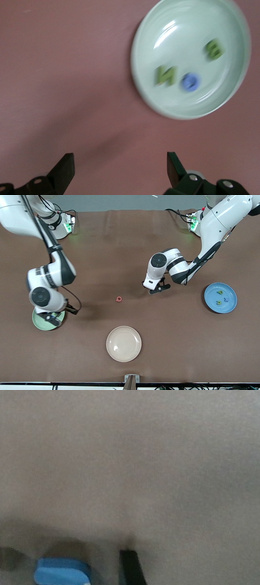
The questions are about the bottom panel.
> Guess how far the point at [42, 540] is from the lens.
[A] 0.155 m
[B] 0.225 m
[A] 0.155 m
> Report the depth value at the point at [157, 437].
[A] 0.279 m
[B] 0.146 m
[B] 0.146 m
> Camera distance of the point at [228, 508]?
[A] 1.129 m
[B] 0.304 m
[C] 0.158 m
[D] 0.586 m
[C] 0.158 m
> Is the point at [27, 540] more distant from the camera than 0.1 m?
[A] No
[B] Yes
[B] Yes
